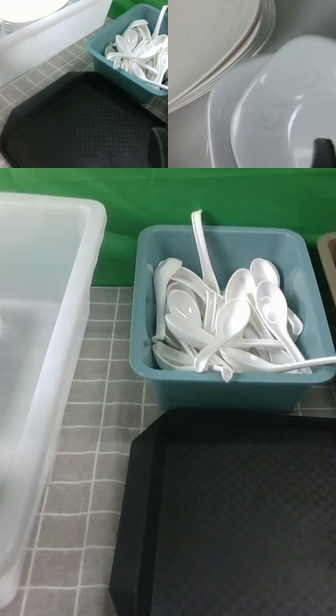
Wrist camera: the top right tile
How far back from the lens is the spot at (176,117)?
roughly 29.8 cm

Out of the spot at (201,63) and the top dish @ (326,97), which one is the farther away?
the spot at (201,63)

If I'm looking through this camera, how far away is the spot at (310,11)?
roughly 22.5 cm

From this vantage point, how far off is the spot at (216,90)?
roughly 18.6 cm

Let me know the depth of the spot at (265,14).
roughly 19.6 cm

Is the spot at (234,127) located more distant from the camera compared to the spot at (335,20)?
no

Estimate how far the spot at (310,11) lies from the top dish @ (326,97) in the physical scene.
roughly 9.3 cm

